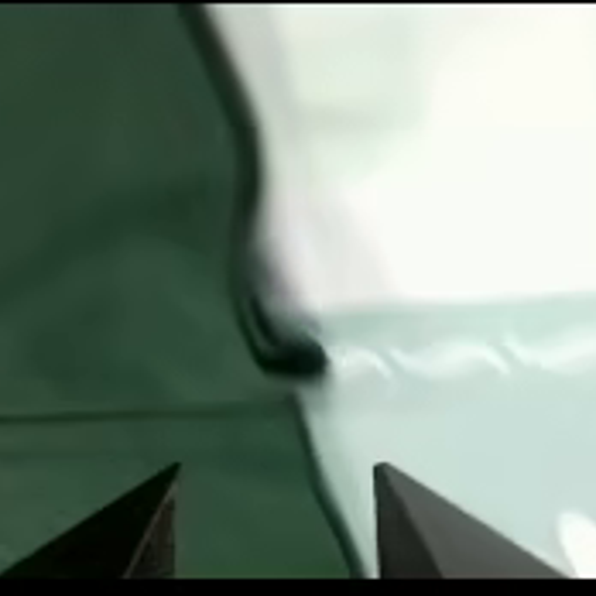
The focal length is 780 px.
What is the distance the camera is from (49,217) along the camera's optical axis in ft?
0.94

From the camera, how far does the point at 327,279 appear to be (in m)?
0.25

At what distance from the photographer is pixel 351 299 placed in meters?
0.25

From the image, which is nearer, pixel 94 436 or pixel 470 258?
pixel 470 258

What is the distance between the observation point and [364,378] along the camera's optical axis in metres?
0.26

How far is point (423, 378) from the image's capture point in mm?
251

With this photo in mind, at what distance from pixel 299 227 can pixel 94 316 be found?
3.88 inches

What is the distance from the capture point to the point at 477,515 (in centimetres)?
26.4

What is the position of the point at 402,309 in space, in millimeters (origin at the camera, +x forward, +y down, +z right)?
(244, 4, 32)

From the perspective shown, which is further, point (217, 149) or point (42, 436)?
point (42, 436)

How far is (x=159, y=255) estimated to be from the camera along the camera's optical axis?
27.4 cm

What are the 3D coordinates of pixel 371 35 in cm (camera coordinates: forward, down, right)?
(21.4, -7.0, 2.0)

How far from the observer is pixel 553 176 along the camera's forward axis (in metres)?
0.21

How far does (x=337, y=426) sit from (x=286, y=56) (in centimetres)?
12.4

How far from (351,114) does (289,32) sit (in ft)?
0.09

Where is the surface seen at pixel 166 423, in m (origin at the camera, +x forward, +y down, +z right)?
(0.307, 0.050, -0.052)

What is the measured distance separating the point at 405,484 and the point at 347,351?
0.279 ft

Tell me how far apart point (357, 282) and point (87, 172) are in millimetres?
103

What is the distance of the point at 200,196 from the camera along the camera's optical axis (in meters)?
0.26

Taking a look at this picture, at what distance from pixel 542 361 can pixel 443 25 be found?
0.10 metres

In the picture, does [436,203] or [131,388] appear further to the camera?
[131,388]
